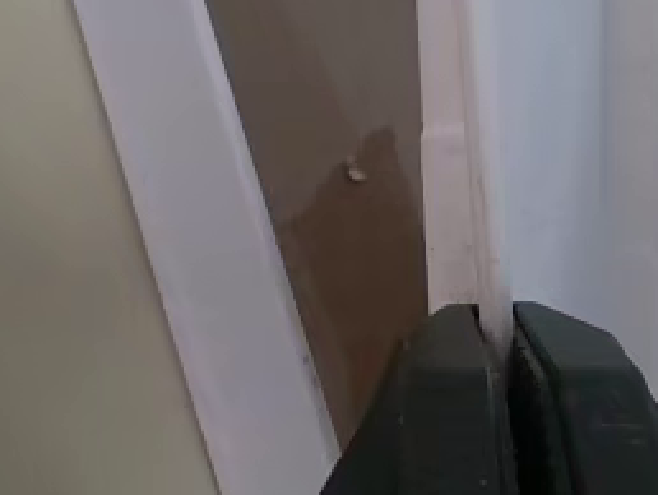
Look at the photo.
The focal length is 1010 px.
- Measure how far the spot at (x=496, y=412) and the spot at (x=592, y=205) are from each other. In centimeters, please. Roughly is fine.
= 9
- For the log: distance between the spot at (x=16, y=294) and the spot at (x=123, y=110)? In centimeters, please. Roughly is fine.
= 3
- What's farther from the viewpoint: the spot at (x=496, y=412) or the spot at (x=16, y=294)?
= spot at (x=16, y=294)
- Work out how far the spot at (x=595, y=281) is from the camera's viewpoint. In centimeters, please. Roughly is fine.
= 16
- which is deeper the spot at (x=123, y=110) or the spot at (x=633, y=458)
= spot at (x=123, y=110)
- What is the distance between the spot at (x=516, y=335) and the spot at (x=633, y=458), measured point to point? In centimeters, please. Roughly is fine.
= 2
